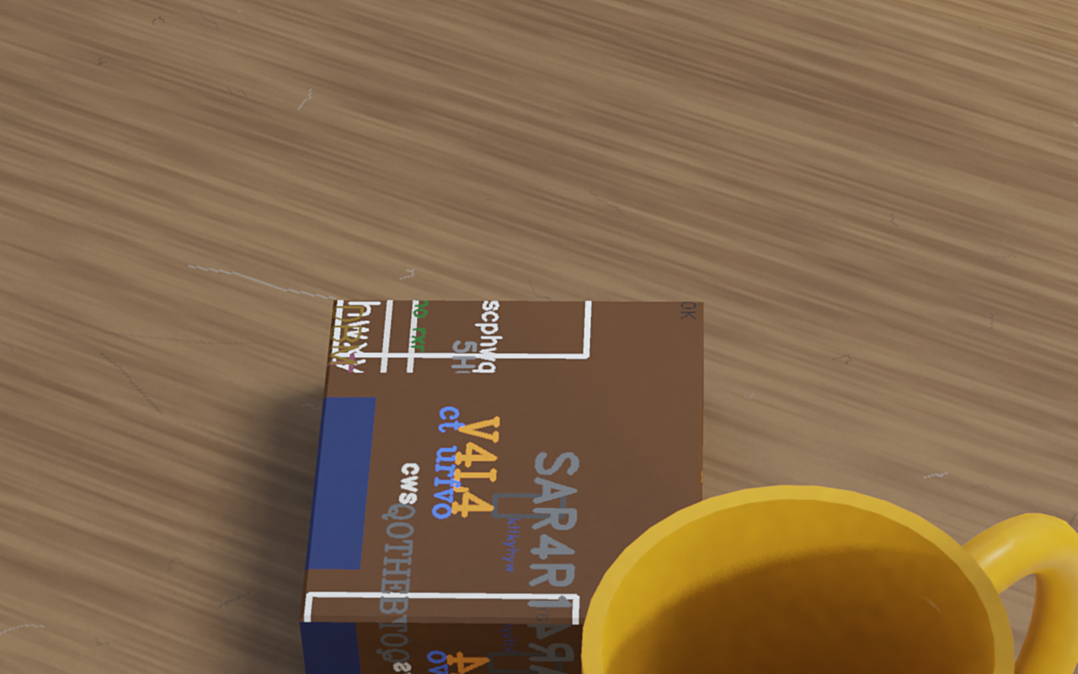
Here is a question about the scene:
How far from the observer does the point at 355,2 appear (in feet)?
2.738

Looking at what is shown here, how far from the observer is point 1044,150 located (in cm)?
79.4

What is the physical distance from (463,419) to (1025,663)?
0.124 meters

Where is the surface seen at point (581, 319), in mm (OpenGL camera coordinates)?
(8, 3, -728)

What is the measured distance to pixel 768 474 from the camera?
73.3 centimetres

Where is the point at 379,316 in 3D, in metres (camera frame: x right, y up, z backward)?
(-0.031, 0.004, -0.731)

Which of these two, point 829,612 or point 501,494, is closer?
point 829,612

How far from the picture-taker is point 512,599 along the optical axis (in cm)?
68.0

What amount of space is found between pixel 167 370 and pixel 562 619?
12.2 cm

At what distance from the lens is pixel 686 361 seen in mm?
720

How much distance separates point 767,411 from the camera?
744 mm

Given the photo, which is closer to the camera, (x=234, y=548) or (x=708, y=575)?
(x=708, y=575)

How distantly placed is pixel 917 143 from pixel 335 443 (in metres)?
0.161

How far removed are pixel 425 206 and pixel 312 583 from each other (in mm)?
128

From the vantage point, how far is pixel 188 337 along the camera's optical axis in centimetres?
76.4

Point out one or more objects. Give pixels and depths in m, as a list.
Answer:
- box [491, 476]: 0.701 m

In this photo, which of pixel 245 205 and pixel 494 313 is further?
pixel 245 205

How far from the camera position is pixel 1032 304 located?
76.3cm
